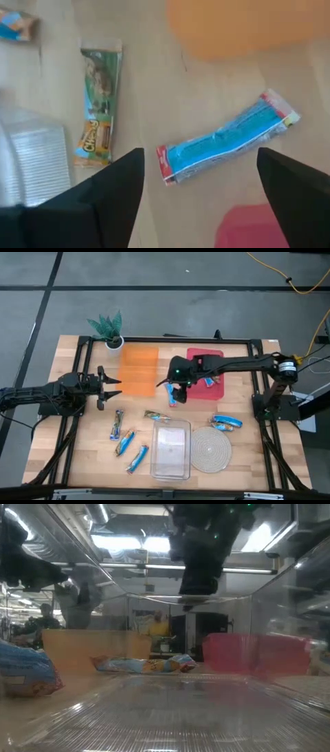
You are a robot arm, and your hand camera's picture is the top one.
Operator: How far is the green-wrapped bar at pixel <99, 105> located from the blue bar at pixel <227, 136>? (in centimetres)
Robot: Roughly 13.2 cm.
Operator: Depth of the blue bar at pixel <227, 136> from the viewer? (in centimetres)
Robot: Somewhere near 20.4 cm.
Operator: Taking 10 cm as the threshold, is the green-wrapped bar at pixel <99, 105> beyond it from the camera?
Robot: yes
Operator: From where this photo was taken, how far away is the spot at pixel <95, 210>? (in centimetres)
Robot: Around 5.8 cm.
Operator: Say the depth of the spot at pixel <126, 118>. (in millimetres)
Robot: Looks like 249 mm.
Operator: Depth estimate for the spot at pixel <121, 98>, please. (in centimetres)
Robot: About 25.1 cm from the camera.
